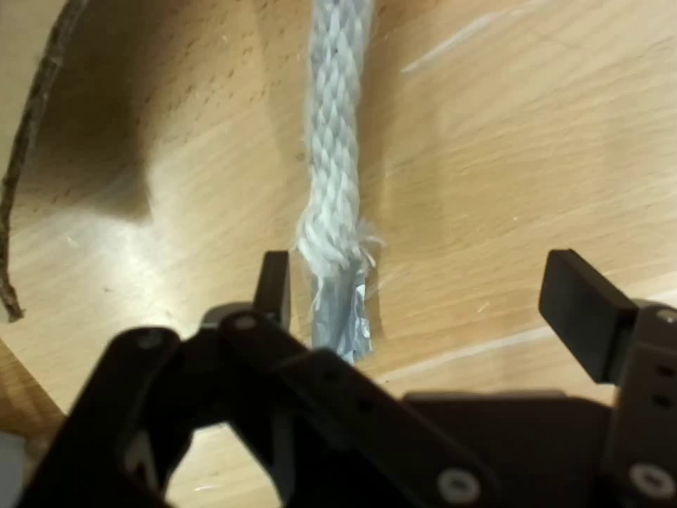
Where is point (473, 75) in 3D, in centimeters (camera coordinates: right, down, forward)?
(4.7, -6.2, 17.9)

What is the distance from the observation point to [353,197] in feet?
0.600

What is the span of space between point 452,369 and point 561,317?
0.082m

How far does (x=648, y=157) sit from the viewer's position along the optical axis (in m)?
0.185

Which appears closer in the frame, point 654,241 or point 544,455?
point 544,455

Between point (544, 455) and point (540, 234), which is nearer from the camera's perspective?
point (544, 455)

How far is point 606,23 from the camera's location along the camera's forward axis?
0.558 feet

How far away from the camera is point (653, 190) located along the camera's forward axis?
189mm

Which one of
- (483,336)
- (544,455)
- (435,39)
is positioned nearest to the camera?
(544,455)

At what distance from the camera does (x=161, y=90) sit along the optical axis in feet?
0.612

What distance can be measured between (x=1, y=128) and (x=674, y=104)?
214mm

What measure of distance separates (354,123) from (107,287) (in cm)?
12.8

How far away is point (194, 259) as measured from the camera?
8.31 inches

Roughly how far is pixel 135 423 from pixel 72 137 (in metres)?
0.146

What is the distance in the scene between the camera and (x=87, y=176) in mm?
201

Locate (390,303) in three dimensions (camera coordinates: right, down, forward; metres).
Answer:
(0.022, 0.020, 0.215)

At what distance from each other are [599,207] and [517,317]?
5.4 cm

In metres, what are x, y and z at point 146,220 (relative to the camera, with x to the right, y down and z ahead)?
(-0.077, -0.013, 0.206)

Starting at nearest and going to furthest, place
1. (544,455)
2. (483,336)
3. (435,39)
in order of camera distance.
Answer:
(544,455)
(435,39)
(483,336)

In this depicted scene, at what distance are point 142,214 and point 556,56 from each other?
0.164m

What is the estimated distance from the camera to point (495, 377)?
229 millimetres

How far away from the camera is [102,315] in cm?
22.5
